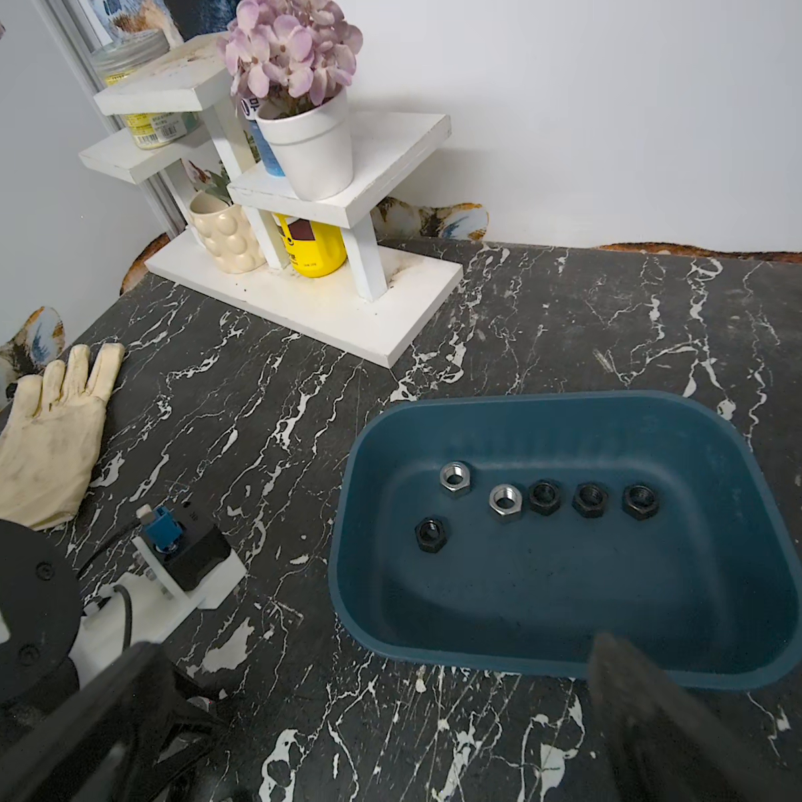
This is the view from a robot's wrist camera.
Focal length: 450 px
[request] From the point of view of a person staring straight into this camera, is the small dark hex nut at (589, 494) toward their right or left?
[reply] left
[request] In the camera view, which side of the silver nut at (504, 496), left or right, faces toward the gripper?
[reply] left
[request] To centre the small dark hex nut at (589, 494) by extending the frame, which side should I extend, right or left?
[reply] right
